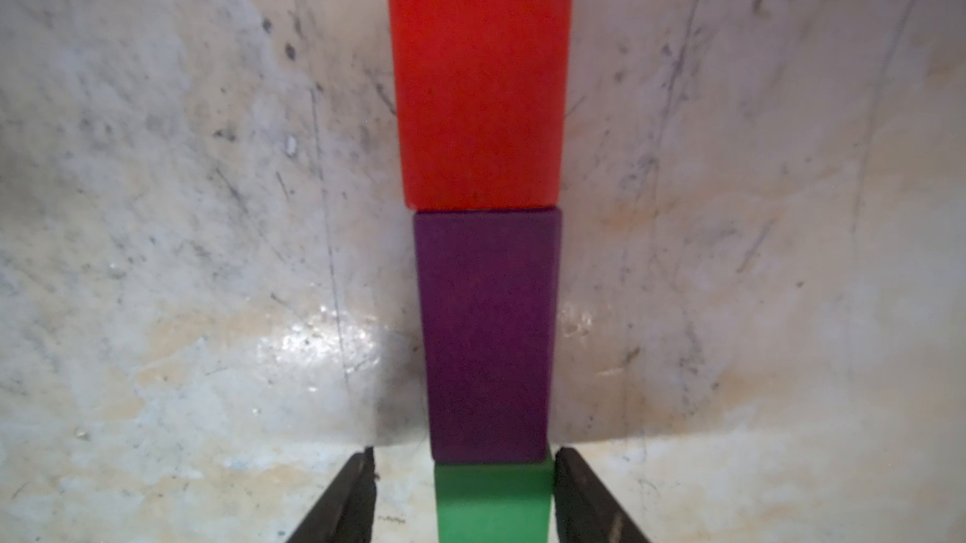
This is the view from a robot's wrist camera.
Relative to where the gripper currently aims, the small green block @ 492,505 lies 0.9cm to the right and 0.4cm down.
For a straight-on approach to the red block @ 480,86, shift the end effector 0.3cm to the right and 8.8cm up.
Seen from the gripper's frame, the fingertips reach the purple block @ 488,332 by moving 0.6cm to the right, 4.3cm up and 0.3cm forward.
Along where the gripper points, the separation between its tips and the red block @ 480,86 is 0.6cm.
